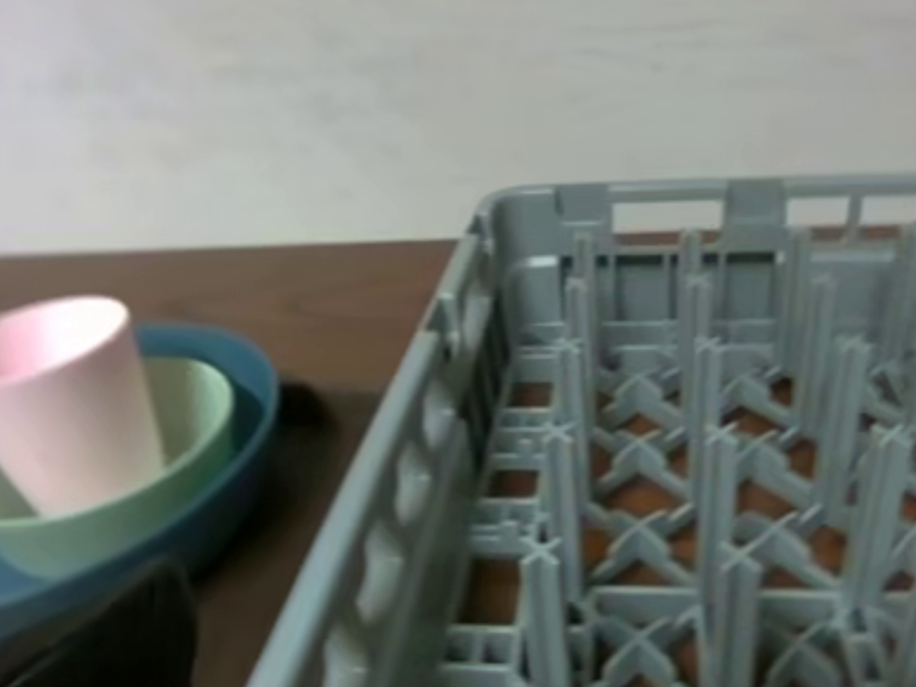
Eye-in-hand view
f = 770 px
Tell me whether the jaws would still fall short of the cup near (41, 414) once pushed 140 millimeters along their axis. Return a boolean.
True
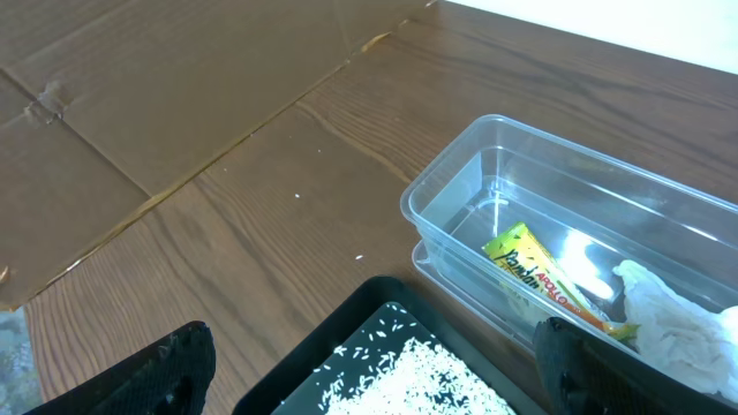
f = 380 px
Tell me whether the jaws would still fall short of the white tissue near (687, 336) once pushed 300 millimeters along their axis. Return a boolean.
False
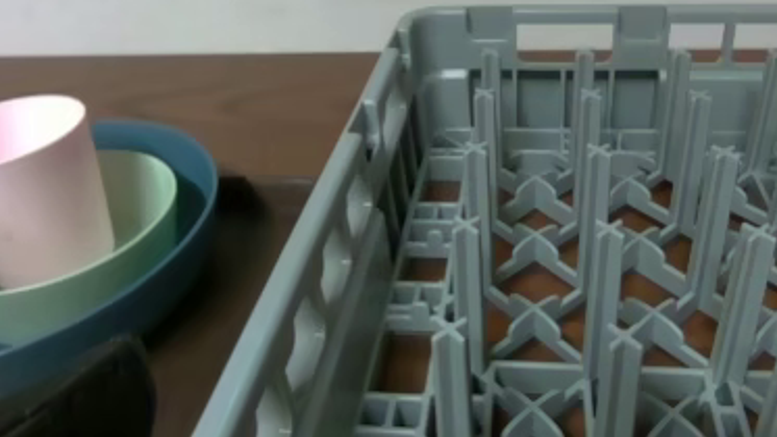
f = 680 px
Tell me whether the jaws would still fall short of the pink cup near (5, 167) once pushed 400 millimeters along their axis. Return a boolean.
False
